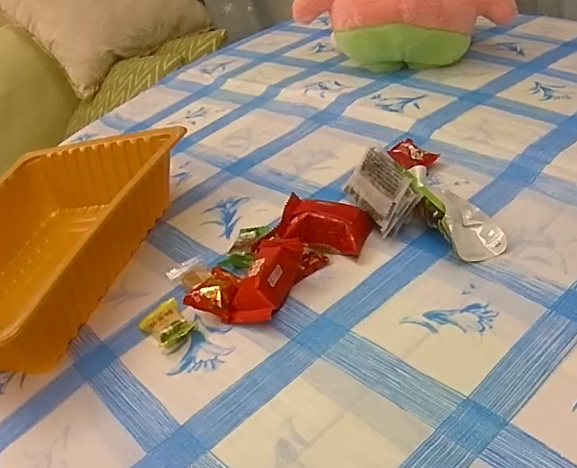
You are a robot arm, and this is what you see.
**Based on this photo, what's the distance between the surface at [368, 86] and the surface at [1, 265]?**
43.6 centimeters

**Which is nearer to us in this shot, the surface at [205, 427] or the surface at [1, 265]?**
The surface at [205, 427]

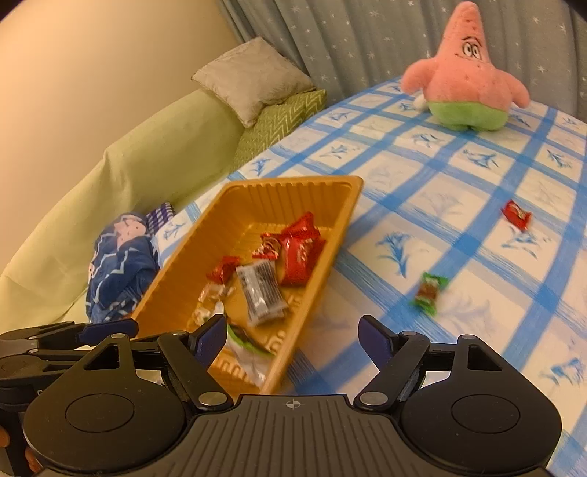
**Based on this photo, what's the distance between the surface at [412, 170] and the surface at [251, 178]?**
30.3 centimeters

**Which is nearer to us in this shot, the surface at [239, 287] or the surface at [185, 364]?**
The surface at [185, 364]

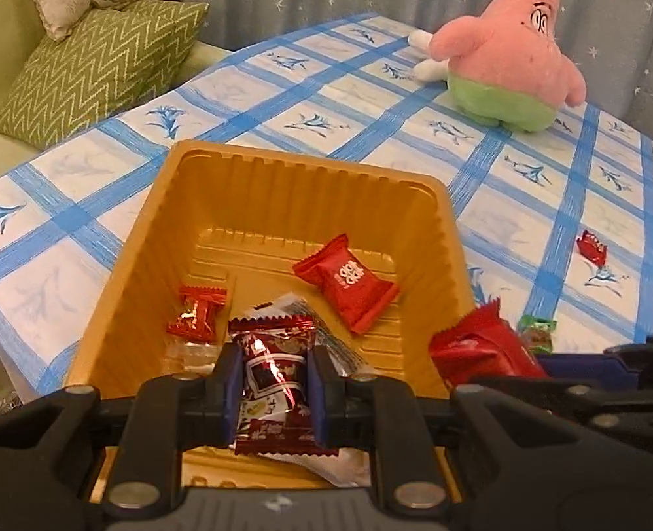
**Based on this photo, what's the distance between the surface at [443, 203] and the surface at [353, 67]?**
38.4 centimeters

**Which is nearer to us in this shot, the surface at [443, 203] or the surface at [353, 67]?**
The surface at [443, 203]

